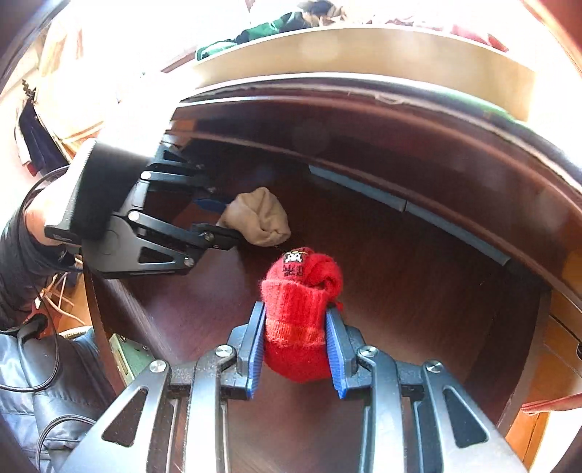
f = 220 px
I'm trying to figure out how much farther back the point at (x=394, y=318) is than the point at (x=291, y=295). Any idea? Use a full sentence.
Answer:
The point at (x=394, y=318) sits deeper in the scene than the point at (x=291, y=295), by 5.4cm.
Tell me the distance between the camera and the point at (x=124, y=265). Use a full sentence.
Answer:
Along the camera's viewing axis, the point at (x=124, y=265) is 13.8cm out.
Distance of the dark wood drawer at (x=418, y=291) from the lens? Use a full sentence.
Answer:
The photo places the dark wood drawer at (x=418, y=291) at a depth of 16.1cm.
